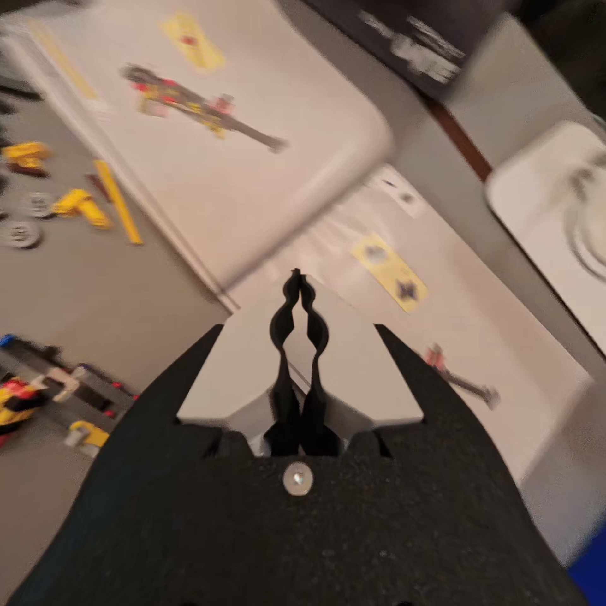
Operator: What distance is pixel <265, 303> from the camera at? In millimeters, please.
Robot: Approximately 107 mm.
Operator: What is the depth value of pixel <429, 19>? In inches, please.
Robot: Approximately 8.1 in.
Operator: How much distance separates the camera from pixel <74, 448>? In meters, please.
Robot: Approximately 0.165 m.
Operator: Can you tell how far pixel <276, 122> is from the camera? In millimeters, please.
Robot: Approximately 215 mm.
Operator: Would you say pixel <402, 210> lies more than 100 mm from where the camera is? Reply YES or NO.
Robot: YES.
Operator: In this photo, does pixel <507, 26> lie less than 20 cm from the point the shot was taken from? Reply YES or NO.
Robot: NO.
